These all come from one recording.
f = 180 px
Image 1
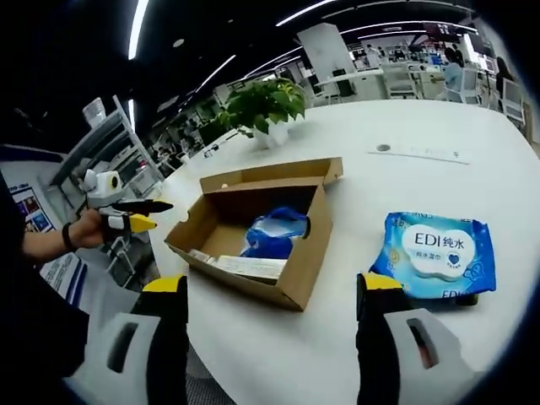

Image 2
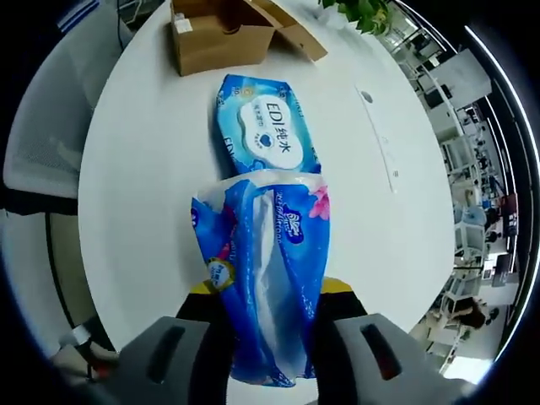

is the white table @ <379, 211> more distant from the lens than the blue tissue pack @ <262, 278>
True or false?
true
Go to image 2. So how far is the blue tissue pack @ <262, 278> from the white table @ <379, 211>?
12.3 inches
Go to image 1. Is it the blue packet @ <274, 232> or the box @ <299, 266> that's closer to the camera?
the box
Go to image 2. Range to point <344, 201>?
10.8 inches
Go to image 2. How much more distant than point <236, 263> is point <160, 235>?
4.4 inches
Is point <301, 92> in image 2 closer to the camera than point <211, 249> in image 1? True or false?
true
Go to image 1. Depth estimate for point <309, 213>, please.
8.0 inches
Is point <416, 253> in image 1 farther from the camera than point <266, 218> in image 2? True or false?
true
